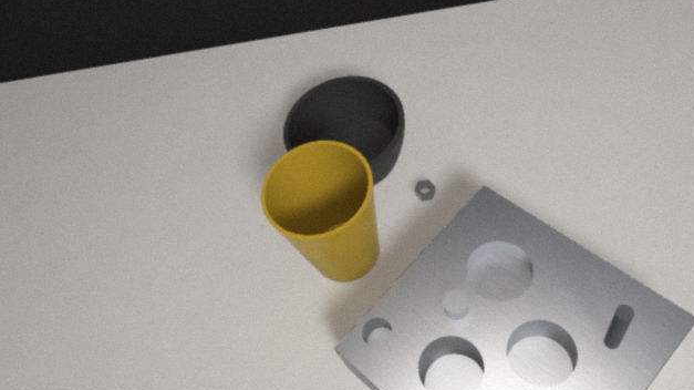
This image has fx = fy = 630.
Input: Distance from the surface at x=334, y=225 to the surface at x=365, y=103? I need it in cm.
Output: about 13 centimeters
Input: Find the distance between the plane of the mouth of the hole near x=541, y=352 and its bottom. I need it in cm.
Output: about 3 centimeters
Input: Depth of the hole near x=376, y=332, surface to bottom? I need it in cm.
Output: about 2 centimeters
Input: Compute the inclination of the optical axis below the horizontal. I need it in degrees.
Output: about 56°
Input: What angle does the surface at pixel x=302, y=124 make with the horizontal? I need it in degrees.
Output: about 77°
